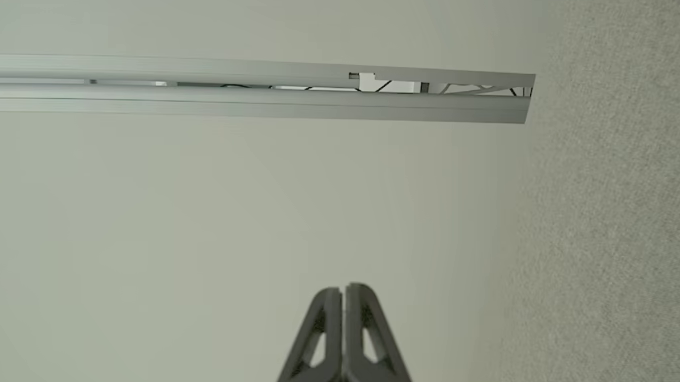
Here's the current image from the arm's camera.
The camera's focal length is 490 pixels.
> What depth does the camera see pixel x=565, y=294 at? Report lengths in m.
0.274 metres
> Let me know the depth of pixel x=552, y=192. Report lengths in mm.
312 millimetres
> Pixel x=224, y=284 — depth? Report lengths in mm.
786 millimetres
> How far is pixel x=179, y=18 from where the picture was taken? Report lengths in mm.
648 millimetres
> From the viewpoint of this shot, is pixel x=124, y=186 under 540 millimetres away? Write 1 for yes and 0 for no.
0
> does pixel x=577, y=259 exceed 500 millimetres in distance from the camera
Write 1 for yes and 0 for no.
0
